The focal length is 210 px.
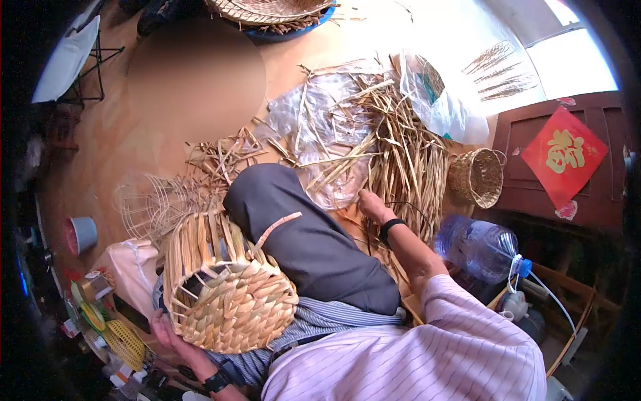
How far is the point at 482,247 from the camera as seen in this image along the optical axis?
1.844 feet

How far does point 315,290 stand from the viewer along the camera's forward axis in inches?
13.22

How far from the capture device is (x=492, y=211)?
81.0 centimetres

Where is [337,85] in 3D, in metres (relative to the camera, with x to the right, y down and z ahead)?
(0.049, -0.474, 0.713)

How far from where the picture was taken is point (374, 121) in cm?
73.7

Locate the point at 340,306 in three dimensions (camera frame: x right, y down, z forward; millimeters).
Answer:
(27, 183, 338)

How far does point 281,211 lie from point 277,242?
0.054 meters

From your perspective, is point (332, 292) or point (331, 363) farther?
point (332, 292)

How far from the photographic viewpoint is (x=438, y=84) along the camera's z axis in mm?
669

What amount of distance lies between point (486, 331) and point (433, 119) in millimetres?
748

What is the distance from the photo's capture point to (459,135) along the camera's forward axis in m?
0.725

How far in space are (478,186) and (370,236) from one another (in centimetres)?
64.9

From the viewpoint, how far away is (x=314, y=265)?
33.0cm

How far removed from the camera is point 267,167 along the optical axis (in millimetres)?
349

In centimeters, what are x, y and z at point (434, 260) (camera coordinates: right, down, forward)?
(22.0, 11.1, 36.1)

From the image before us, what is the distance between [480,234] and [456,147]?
463 millimetres

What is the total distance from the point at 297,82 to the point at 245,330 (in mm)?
823

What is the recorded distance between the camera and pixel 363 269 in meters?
0.362

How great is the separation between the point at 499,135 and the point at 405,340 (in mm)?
1254
